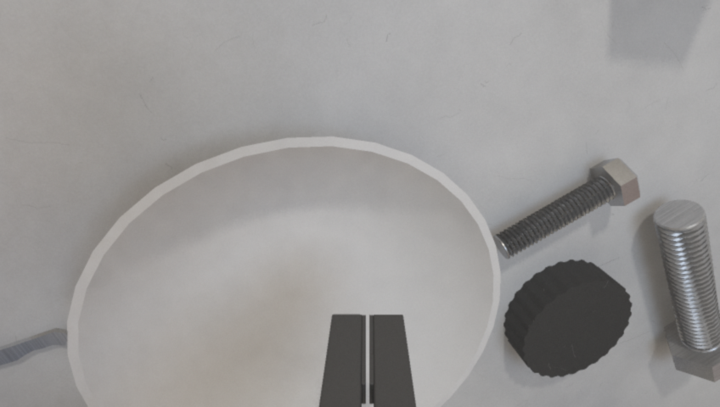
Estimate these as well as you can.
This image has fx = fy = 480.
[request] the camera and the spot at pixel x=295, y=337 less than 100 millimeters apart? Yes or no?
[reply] No.
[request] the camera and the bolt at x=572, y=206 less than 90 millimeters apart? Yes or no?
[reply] No.
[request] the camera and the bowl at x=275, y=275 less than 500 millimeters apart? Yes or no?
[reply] Yes.
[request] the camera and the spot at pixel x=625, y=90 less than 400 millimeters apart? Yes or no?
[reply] Yes.
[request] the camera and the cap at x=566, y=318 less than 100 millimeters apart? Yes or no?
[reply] No.
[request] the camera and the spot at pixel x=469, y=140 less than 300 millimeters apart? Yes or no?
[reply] Yes.
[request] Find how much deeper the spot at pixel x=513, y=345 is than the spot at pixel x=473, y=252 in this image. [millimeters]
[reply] Along the optical axis, the spot at pixel x=513, y=345 is offset behind the spot at pixel x=473, y=252 by 52 millimeters.
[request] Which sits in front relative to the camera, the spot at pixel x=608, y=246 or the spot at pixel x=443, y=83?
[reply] When the spot at pixel x=608, y=246 and the spot at pixel x=443, y=83 are compared by distance to the camera, the closer is the spot at pixel x=443, y=83.
